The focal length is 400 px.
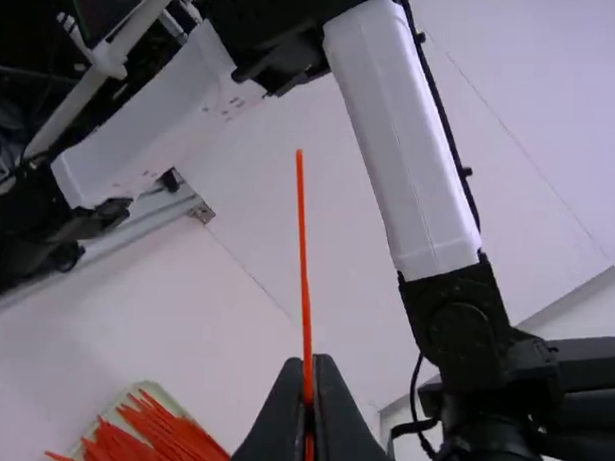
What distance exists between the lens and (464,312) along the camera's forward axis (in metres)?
0.23

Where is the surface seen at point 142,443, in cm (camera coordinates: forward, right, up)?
(44.2, -18.8, -24.2)

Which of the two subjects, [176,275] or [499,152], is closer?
[176,275]

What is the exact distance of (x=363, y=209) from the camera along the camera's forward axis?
821mm

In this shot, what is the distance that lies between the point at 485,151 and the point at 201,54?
0.63 metres

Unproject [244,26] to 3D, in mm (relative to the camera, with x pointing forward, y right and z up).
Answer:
(258, -41, 134)

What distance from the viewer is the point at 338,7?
0.801 feet

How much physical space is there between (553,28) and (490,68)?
0.12 metres

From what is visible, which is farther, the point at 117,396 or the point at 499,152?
the point at 499,152

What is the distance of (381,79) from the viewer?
0.801ft

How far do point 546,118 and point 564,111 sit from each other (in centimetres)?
3.2

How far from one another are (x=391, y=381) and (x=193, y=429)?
0.55 m

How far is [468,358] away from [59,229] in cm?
34.9

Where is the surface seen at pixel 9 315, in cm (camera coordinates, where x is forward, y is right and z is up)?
(42.3, -32.2, -9.3)

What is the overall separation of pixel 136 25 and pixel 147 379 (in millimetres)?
877

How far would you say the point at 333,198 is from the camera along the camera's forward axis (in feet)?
2.70

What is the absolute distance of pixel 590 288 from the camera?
800 mm

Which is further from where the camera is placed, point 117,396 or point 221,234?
point 221,234

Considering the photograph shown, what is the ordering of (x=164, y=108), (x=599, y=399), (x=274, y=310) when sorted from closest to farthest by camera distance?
(x=599, y=399) → (x=164, y=108) → (x=274, y=310)

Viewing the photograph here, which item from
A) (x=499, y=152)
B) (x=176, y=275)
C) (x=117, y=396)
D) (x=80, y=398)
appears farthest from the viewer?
(x=499, y=152)

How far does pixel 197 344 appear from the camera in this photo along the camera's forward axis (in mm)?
618

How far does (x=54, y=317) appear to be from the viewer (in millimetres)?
460

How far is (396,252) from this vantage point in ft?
0.84
